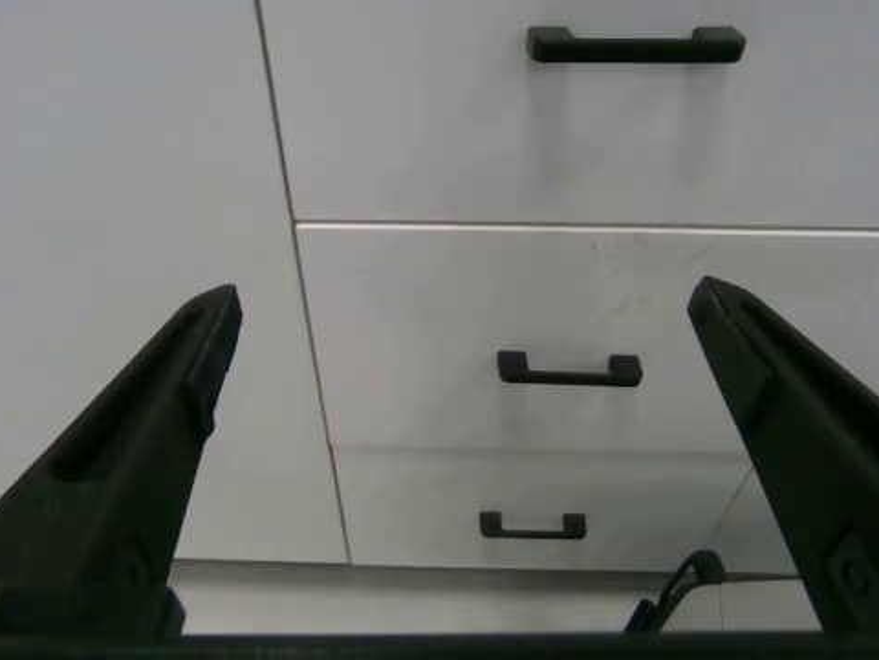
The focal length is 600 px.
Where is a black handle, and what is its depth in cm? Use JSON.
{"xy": [715, 46], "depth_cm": 28.6}
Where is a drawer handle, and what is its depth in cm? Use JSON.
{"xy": [515, 373], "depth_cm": 42.3}
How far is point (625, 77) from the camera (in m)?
0.313
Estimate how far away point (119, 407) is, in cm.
9.3
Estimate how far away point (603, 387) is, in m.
0.457
